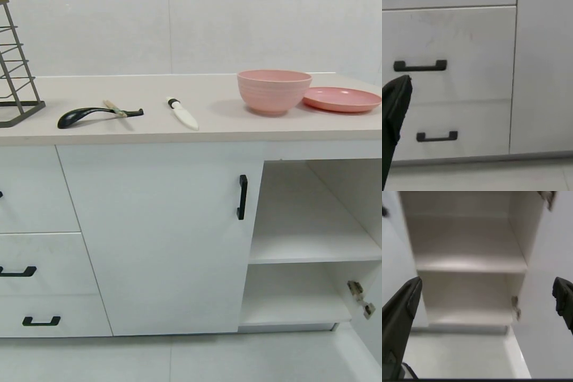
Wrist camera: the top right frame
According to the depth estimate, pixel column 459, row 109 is 61.9 cm from the camera.
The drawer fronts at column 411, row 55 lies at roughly 52.6 cm from the camera.
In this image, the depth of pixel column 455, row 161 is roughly 83.6 cm.
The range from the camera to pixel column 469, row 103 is 60.7 cm.
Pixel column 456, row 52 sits 52.2 cm from the camera.
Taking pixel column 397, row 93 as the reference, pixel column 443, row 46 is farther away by 39.7 cm.
